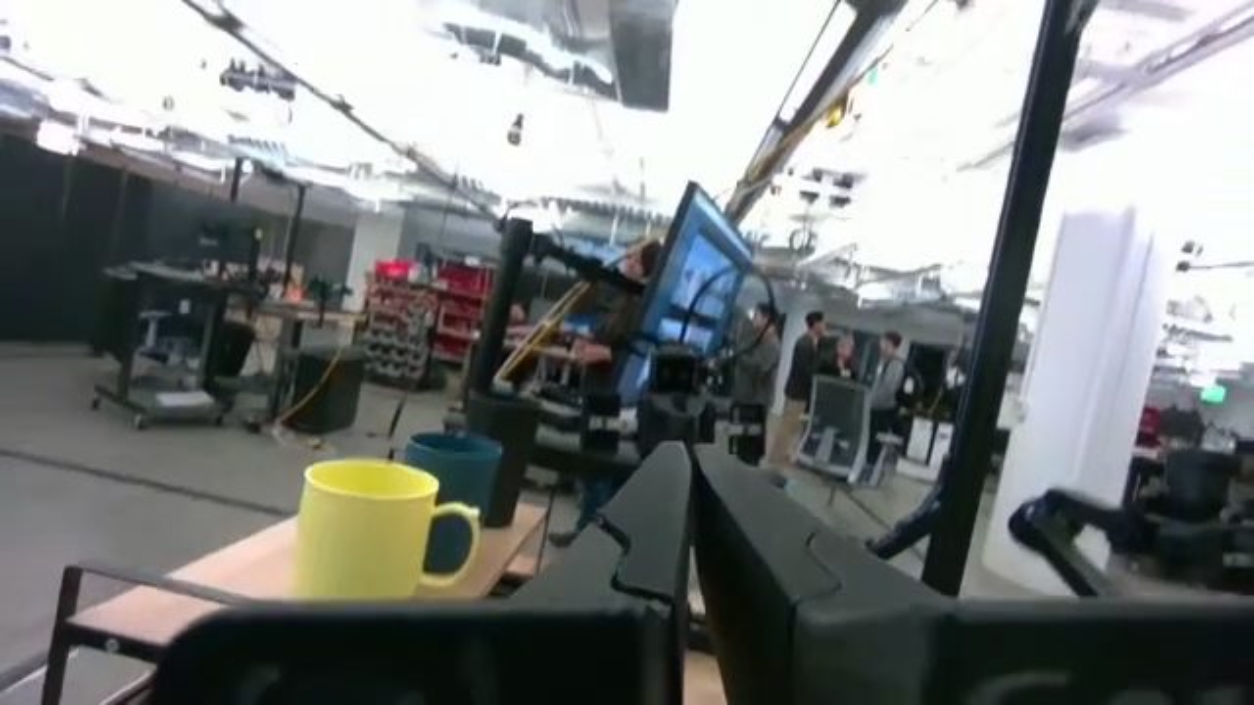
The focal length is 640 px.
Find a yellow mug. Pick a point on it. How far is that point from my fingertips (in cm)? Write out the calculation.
Where the fingertips would meet: at (691, 469), depth ≈ 11.0 cm
Yellow mug: at (373, 525), depth ≈ 39.6 cm
Forward = object depth − fingertip depth = 39.6 − 11.0 = 28.6 cm
Right of the fingertips ≈ -17.2 cm
Down from the fingertips ≈ 8.6 cm
Distance = √(forward² + right² + down²) = √(28.6² + (-17.2)² + 8.6²) = 34.5 cm
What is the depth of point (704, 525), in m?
0.090
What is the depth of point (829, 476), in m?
4.358
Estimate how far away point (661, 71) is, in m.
3.998
